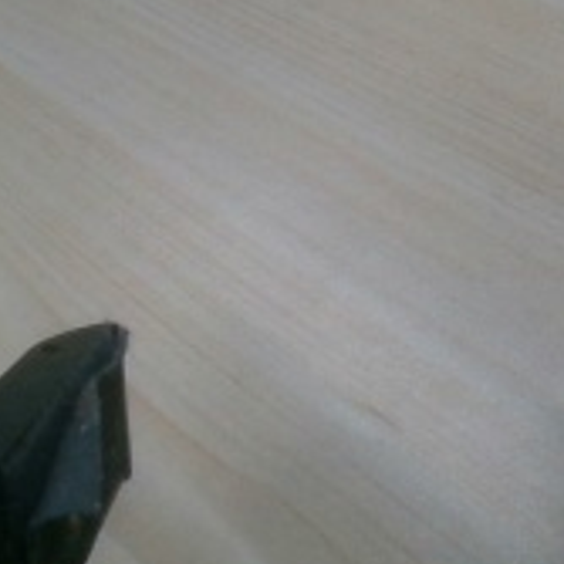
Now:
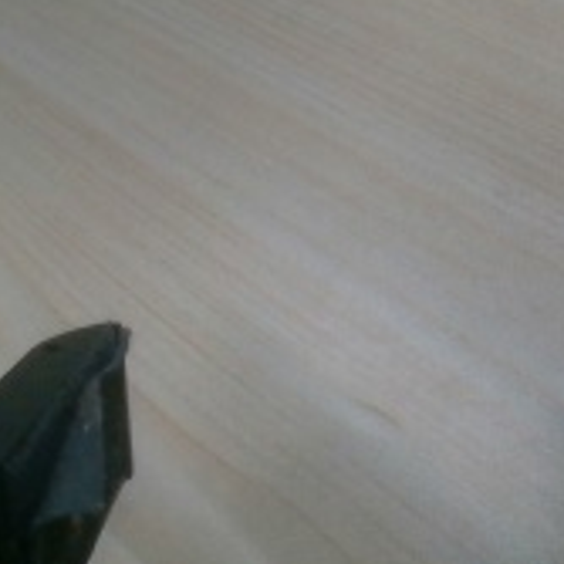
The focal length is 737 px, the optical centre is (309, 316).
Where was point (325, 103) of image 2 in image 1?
[322, 104]
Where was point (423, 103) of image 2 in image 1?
[420, 105]
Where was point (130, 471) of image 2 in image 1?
[128, 471]
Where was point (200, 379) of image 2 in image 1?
[198, 380]
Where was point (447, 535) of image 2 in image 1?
[444, 535]
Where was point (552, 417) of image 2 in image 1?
[548, 418]
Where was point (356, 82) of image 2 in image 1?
[353, 84]
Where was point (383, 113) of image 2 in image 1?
[380, 115]
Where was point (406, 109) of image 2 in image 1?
[403, 112]
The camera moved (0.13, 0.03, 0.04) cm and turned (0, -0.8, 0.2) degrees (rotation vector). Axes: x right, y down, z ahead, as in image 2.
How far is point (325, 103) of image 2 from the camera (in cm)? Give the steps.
In image 1: (322, 104)
Lens distortion: small
With the camera's turn undone = (322, 104) rotated by (0, 0.8, -0.2) degrees = (332, 104)
Disparity in x = 332 - 325 = 7 px, too small to triangulate
Depth by eye ≈ 15.8 cm
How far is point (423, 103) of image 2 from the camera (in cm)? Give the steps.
In image 1: (420, 105)
Lens distortion: small
With the camera's turn undone = (420, 105) rotated by (0, 0.8, -0.2) degrees = (430, 104)
Disparity in x = 430 - 423 = 7 px, too small to triangulate
Depth by eye ≈ 15.4 cm
